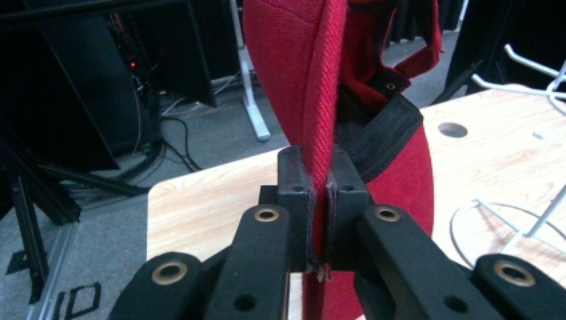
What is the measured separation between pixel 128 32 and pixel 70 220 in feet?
3.327

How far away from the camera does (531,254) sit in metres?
0.345

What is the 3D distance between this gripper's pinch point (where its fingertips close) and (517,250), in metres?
0.378

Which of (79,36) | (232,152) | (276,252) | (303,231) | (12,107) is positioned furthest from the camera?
(232,152)

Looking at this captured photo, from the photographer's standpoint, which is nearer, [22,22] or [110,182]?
[22,22]

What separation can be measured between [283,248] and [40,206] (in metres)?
1.379

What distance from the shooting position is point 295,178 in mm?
88

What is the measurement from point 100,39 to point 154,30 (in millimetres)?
409

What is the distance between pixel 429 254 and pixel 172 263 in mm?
54

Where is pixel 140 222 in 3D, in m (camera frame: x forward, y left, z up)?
(1.166, 0.575, -0.249)

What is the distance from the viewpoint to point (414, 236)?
0.066 m

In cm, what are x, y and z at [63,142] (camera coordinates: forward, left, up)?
(110.3, 84.3, 7.1)

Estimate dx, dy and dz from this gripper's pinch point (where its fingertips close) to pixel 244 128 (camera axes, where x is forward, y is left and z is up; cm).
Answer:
(150.3, 22.2, 18.4)

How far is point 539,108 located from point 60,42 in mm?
1540

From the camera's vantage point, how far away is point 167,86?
5.782 feet

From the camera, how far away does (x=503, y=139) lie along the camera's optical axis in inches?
19.94

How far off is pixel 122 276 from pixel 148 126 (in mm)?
722

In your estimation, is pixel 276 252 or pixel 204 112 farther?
pixel 204 112

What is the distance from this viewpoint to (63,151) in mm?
1128

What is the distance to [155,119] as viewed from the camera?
1.610 metres

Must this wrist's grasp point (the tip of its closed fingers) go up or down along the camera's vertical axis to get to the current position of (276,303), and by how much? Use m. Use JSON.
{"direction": "down", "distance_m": 0.017}

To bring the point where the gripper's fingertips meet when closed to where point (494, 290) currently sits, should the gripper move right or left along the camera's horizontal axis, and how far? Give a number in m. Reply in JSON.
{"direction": "right", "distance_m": 0.030}

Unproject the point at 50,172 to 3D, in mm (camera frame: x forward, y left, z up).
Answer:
(1077, 874, -46)

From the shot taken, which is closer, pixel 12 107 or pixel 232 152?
pixel 12 107

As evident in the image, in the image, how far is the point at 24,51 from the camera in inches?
34.97

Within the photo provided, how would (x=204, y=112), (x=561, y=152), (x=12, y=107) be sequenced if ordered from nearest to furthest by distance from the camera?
(x=561, y=152)
(x=12, y=107)
(x=204, y=112)

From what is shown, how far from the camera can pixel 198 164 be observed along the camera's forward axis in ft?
4.637
